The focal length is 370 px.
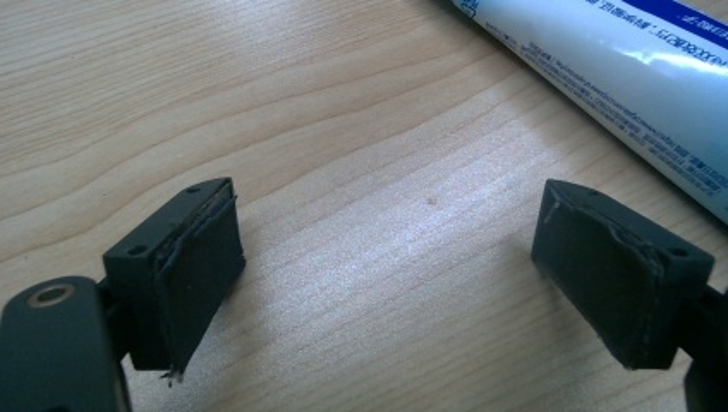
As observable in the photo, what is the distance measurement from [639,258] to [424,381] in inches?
2.27

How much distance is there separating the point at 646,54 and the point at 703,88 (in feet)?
0.05

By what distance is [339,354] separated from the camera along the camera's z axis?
0.312 feet

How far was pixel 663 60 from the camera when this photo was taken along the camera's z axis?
0.10 metres

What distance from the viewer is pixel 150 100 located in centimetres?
12.6

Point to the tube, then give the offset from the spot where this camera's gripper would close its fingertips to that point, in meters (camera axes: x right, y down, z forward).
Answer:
(627, 76), offset (0.065, -0.039, -0.007)

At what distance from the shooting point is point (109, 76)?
130 millimetres

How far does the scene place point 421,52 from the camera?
137 mm

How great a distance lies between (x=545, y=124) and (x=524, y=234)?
0.136 ft

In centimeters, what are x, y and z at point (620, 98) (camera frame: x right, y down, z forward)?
(7.5, -3.1, 10.8)

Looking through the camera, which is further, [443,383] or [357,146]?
[357,146]

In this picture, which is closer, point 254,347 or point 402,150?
point 254,347

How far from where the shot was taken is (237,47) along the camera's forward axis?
136 millimetres

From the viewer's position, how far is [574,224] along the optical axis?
7.2 cm

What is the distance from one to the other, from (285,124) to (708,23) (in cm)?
12.2

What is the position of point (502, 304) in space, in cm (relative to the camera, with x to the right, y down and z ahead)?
(3.7, 2.7, 10.1)

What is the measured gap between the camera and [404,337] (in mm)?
97
